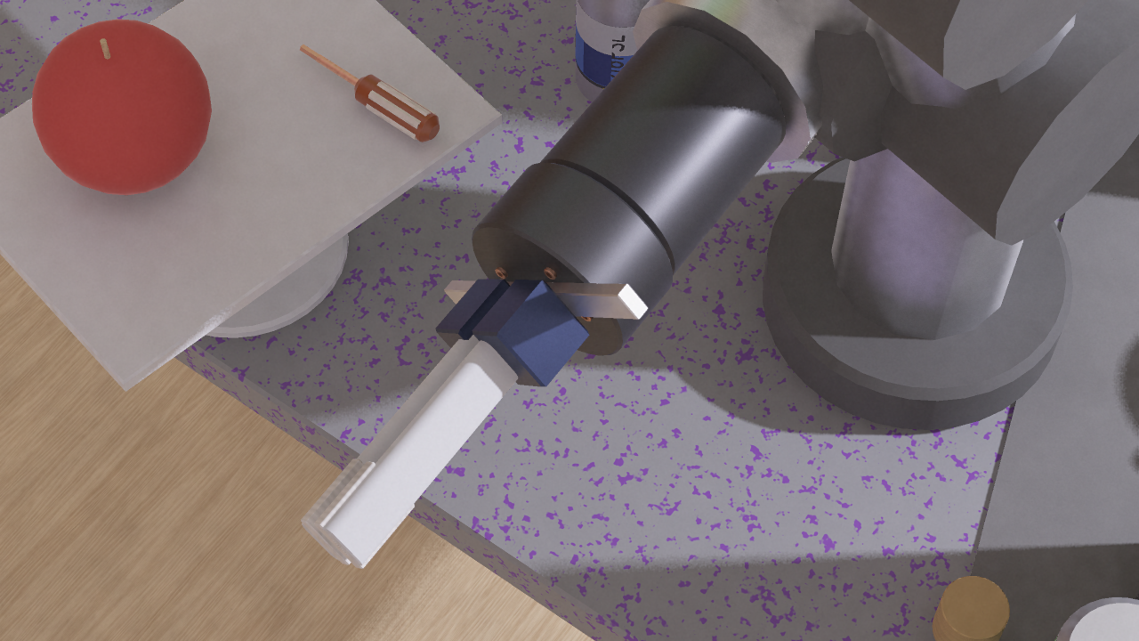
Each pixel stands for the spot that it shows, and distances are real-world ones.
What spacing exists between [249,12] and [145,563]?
3.326 feet

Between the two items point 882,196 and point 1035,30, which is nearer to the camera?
point 1035,30

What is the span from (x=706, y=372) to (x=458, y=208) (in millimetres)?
149

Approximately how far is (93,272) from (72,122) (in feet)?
0.22

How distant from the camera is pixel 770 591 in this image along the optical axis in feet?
2.98

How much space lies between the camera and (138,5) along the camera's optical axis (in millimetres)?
1078

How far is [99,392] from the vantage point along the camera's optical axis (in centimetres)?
197.3

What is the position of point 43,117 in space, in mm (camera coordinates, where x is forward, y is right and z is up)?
(868, -219, 84)

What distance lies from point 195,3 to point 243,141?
0.276 feet

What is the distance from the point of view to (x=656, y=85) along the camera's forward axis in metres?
0.76

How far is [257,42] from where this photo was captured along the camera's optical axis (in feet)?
3.13

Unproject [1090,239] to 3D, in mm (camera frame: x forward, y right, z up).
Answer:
(1005, 250, 39)

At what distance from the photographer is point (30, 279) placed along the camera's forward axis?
888mm

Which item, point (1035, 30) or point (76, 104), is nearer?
point (1035, 30)

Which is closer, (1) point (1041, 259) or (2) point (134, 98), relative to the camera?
(2) point (134, 98)

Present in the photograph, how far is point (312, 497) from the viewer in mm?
1918

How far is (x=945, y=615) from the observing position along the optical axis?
0.88 meters

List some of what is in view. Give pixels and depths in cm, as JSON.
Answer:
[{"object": "screwdriver", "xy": [386, 101], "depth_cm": 92.0}]
